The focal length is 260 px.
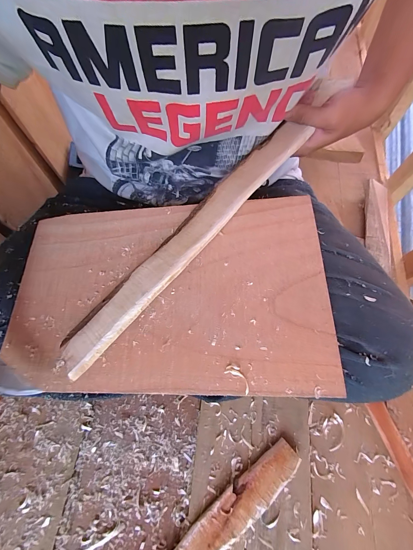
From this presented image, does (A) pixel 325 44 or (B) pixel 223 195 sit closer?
(A) pixel 325 44

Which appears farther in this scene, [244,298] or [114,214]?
[114,214]

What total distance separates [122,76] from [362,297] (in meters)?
0.294

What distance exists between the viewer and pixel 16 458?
399mm

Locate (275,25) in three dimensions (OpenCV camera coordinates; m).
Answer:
(0.050, -0.180, 0.196)

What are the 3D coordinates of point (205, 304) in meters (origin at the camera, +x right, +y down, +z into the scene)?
(-0.001, 0.030, 0.262)

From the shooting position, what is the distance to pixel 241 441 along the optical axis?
1.342 ft

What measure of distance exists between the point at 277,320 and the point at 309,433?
285 millimetres

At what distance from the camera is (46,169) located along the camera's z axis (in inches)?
20.65

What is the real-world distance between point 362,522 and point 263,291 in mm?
389

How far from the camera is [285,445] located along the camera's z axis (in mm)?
392

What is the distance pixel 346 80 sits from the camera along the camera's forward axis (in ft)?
1.097

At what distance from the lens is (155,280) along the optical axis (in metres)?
0.253

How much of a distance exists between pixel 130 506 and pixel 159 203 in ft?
1.440

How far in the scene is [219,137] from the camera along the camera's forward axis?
0.974ft

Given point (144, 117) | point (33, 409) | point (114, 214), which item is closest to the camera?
point (144, 117)

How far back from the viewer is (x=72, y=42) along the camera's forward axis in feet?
0.680

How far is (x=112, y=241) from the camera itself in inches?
12.00

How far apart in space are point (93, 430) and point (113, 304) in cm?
29.1

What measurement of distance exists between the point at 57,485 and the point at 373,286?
51.1 centimetres

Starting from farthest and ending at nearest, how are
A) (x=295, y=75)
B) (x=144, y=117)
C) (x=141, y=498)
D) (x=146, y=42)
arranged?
(x=141, y=498) → (x=144, y=117) → (x=295, y=75) → (x=146, y=42)

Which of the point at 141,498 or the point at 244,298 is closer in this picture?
the point at 244,298

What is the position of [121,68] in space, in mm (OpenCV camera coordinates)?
(-69, -168, 218)
